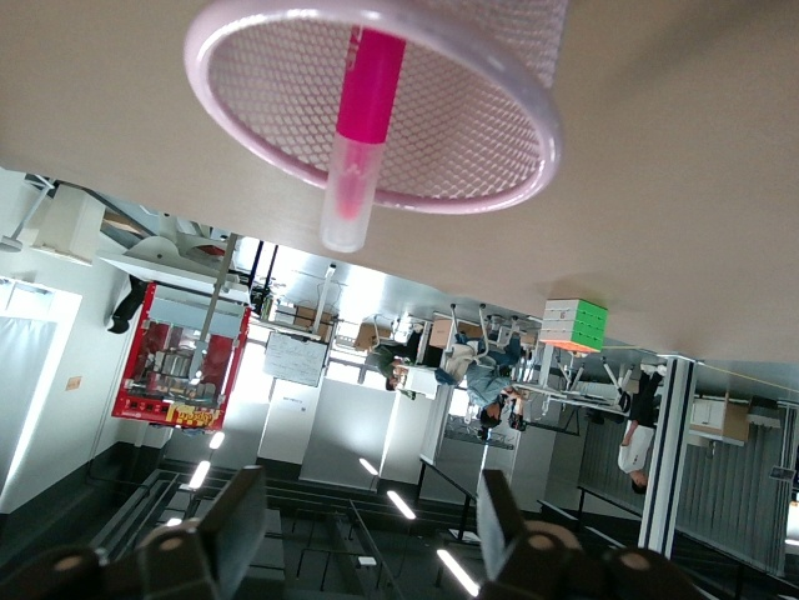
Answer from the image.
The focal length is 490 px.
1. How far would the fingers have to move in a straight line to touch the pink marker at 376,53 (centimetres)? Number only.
13
